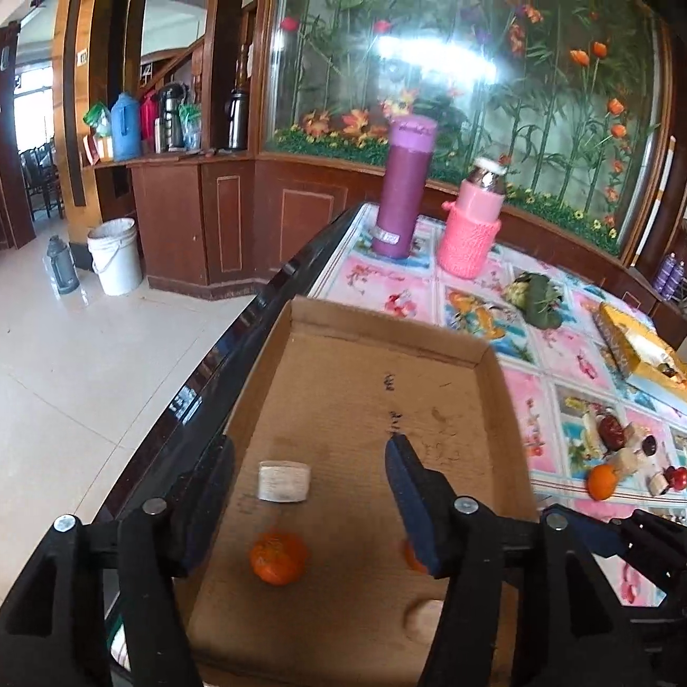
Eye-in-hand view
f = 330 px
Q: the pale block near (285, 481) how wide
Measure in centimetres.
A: 3.1 cm
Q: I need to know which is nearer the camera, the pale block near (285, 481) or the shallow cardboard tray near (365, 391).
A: The pale block
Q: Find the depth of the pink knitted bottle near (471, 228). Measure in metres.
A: 0.398 m
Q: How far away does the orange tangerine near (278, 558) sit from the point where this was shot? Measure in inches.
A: 5.8 in
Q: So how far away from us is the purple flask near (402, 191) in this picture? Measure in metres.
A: 0.405 m
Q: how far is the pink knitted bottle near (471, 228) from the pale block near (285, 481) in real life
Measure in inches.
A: 16.3 in
